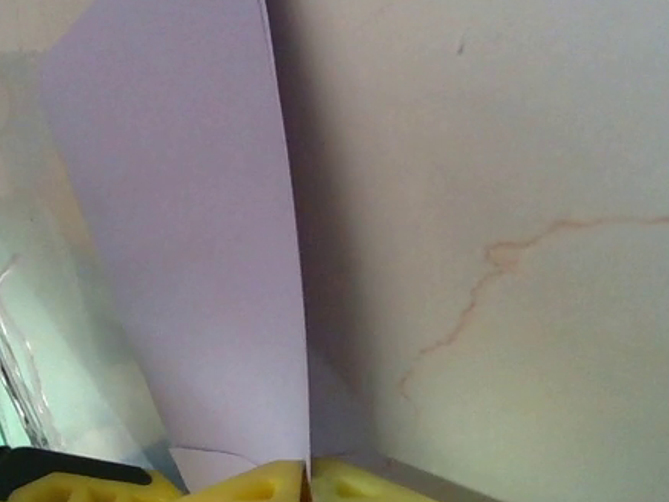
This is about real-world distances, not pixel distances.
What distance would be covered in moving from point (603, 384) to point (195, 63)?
8.2 cm

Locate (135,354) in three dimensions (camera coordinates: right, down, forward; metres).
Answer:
(-0.058, 0.030, 0.172)

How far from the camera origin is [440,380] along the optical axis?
8.4 centimetres

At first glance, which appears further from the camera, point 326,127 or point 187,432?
point 187,432

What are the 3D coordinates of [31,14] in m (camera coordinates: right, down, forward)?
(-0.083, -0.065, 0.162)

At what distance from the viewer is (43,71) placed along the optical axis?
0.162m

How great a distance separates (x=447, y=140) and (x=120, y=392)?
6.37 inches

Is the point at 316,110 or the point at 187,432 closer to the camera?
the point at 316,110

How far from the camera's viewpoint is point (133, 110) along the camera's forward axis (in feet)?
0.422

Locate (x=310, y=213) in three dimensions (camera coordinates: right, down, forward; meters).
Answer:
(-0.004, -0.006, 0.095)

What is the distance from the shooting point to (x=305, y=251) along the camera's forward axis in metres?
0.099

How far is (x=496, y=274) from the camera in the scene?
7.2 cm

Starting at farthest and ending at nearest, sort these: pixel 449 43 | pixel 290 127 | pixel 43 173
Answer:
1. pixel 43 173
2. pixel 290 127
3. pixel 449 43

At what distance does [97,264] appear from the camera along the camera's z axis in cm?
17.7

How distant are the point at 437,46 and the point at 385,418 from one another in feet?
0.183

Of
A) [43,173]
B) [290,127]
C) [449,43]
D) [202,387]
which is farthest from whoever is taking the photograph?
[43,173]

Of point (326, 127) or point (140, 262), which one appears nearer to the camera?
point (326, 127)

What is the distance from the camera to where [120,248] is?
156 millimetres

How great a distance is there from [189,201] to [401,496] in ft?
0.235

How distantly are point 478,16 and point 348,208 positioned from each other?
0.033 metres

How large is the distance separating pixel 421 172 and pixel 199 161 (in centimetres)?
5.3

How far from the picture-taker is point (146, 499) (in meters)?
0.154

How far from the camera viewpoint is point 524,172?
6.6cm
